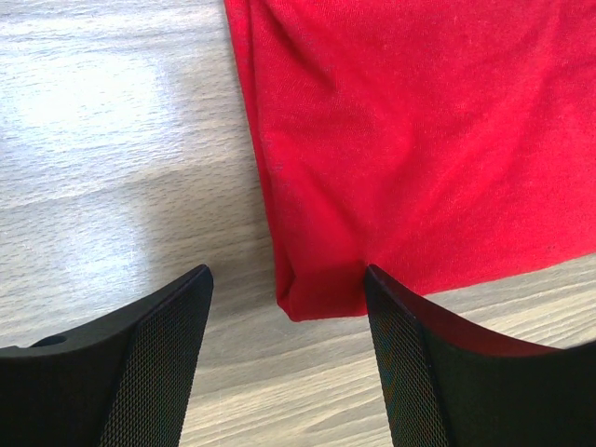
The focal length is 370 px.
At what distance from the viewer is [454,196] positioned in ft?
0.512

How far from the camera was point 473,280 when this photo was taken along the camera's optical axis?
17.0 centimetres

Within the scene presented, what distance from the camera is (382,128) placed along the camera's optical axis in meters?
0.141

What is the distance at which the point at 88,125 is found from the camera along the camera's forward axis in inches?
4.93

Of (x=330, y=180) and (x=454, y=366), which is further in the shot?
(x=330, y=180)

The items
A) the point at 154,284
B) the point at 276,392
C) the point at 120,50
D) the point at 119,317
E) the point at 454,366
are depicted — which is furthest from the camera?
the point at 276,392

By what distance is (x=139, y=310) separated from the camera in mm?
96

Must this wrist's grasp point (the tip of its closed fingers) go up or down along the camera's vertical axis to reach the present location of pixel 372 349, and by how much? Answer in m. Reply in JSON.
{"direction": "down", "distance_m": 0.043}

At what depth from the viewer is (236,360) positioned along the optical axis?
6.68 inches

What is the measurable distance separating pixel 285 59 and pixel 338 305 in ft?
0.322

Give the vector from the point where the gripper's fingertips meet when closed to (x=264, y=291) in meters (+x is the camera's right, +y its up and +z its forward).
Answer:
(-0.009, -0.009, 0.012)

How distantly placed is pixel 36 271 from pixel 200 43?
0.343ft

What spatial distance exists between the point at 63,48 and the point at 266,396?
0.546 ft

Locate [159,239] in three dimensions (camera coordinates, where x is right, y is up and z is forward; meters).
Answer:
(-0.056, -0.005, 0.144)

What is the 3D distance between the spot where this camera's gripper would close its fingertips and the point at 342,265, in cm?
2.4

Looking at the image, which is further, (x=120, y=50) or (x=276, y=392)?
(x=276, y=392)

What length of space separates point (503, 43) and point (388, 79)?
1.97 inches

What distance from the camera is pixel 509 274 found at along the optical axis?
175 mm

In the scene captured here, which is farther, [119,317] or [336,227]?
[336,227]

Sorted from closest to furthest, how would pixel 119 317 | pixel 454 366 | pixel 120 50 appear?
pixel 454 366, pixel 119 317, pixel 120 50

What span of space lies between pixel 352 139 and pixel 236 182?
4.8 cm

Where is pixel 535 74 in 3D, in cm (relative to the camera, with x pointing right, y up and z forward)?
(9.8, 6.4, 15.1)

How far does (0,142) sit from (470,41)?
174 millimetres

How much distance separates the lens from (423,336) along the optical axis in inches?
3.15

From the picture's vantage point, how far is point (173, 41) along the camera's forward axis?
123mm

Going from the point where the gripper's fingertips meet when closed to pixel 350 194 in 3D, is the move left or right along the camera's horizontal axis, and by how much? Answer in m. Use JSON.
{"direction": "right", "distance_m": 0.026}

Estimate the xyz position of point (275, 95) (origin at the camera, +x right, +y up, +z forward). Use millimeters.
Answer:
(-9, 47, 128)
